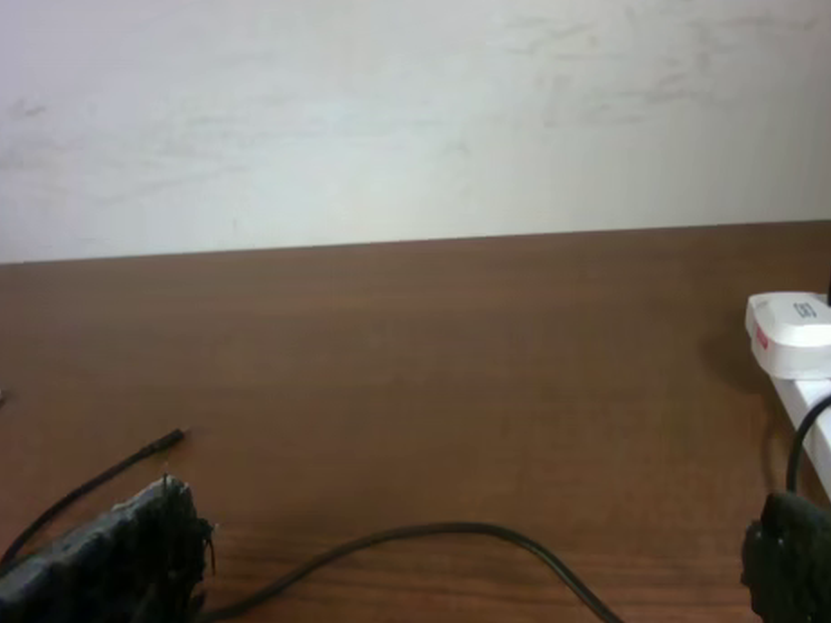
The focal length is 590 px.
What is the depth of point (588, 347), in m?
0.435
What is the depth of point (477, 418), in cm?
37.7
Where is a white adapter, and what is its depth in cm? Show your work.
Pixel: (817, 340)
Endpoints: (820, 295), (820, 378)
Size in pixels = 378 - 295 = 83 px
True size ≈ 5.0 cm
Depth = focal length * true size / size in pixels = 590 * 5.0 / 83 = 35.5 cm
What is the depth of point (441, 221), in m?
0.633
